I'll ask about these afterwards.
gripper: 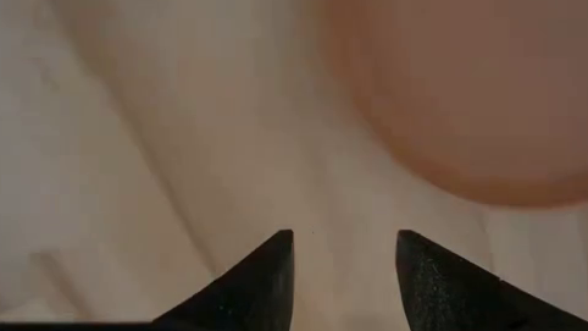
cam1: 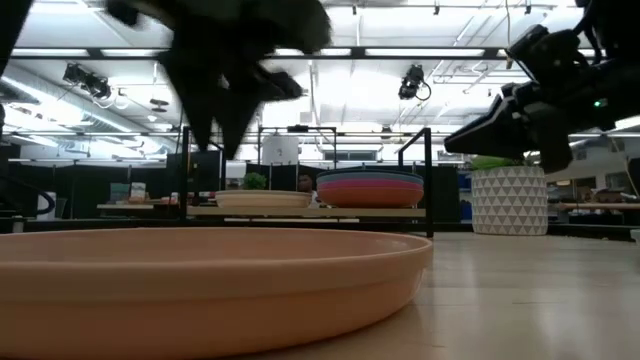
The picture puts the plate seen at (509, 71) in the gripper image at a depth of 16.2cm.
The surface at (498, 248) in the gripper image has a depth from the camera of 18.8cm.
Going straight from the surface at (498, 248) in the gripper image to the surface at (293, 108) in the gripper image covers 12.2cm.
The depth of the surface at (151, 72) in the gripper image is 16.3cm.
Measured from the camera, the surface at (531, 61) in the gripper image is 16.1cm away.
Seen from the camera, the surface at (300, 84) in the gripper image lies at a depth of 16.5cm.
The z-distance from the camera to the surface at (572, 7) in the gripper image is 15.5cm.
